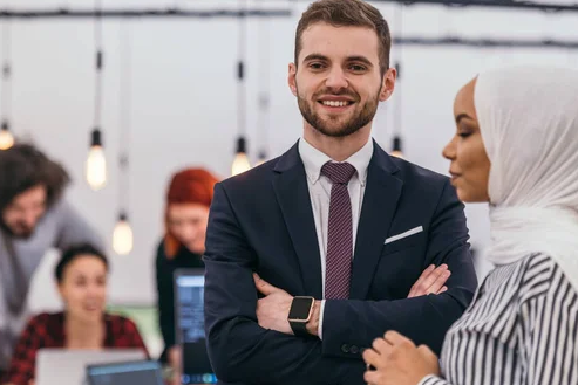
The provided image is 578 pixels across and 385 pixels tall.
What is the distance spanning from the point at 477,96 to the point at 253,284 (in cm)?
73

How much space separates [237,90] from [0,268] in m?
4.43

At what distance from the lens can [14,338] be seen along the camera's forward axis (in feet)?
19.1

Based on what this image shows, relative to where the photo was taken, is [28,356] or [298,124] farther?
[298,124]

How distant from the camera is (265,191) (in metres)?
2.30

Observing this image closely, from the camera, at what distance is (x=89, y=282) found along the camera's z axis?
5.52 m

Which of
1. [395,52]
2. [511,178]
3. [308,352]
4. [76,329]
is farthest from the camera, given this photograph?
[395,52]

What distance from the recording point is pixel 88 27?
31.6ft

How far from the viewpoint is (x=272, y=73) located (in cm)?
987

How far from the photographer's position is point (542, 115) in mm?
1696

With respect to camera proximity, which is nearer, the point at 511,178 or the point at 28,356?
the point at 511,178

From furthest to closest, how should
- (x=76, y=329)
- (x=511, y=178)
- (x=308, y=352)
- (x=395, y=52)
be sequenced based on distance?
1. (x=395, y=52)
2. (x=76, y=329)
3. (x=308, y=352)
4. (x=511, y=178)

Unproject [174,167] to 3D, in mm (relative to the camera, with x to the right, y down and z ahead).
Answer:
(-1070, -229, 9723)

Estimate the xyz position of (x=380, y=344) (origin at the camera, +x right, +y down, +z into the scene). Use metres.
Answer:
(0.16, 0.27, 1.85)

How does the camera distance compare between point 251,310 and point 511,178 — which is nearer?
point 511,178

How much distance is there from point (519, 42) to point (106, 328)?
5.16 metres

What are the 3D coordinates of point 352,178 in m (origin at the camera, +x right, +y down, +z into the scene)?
(0.14, -0.03, 2.31)

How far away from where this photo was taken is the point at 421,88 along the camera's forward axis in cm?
988

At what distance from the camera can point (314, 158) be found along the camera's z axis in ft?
7.60

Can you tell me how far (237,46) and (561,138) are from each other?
27.2 ft

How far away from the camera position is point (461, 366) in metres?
1.74

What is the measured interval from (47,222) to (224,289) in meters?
4.07

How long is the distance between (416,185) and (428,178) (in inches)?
1.7
